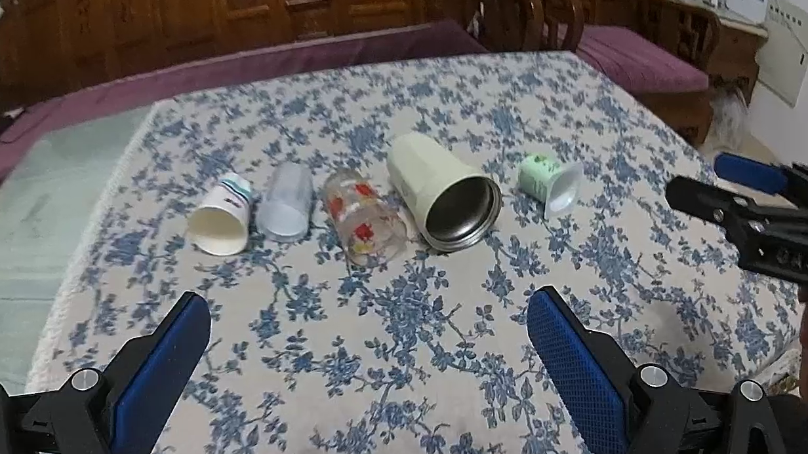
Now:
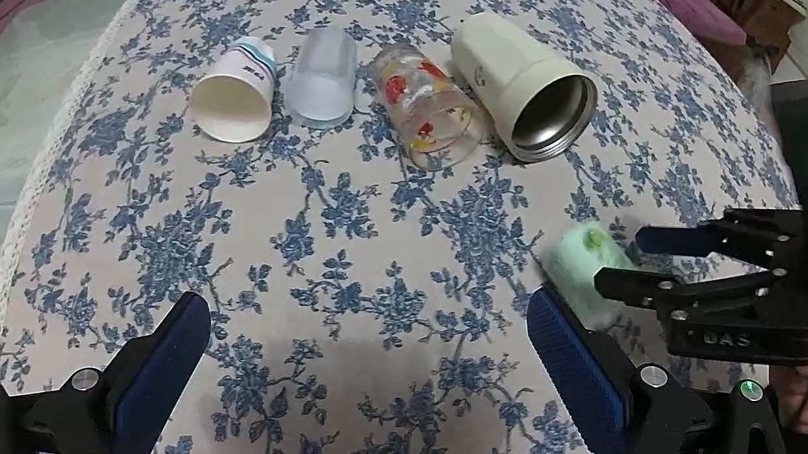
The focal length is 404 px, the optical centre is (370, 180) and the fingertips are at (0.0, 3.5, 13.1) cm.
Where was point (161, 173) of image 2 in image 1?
[169, 279]
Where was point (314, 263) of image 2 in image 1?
[280, 339]
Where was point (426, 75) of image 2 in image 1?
[357, 194]
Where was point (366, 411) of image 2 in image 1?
[315, 441]
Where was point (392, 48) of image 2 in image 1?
[339, 173]
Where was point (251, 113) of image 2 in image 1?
[234, 233]
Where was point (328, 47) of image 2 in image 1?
[288, 179]
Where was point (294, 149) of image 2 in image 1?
[267, 259]
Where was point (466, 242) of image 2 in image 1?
[395, 317]
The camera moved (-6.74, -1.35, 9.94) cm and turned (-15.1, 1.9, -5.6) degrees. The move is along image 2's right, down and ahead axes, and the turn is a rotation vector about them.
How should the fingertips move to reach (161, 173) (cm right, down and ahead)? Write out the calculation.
Same point in image 1: (169, 279)
Lens distortion: too large to triangulate
Depth by eye ~ 31.5 cm
Right of the camera ~ -18.0 cm
Down from the camera ~ -0.6 cm
From the fingertips = (right, down, depth) - fingertips = (-18.0, -0.6, 31.5) - (0.0, 3.5, 13.1) = (-18.0, -4.1, 18.4) cm
Is that point where the fingertips would close? no
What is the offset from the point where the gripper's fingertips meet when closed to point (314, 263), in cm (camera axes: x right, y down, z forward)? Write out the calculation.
Same point in image 1: (280, 339)
Lens distortion: too large to triangulate
Depth by eye ~ 27.4 cm
Right of the camera = (x - centre x) * depth / focal length = (314 - 370) * 27.4 / 404 = -3.8 cm
Down from the camera = (y - centre y) * depth / focal length = (263 - 180) * 27.4 / 404 = 5.6 cm
From the fingertips = (right, down, depth) - fingertips = (-3.8, 5.6, 27.4) - (0.0, 3.5, 13.1) = (-3.8, 2.1, 14.3) cm
Is that point where the fingertips would close? no
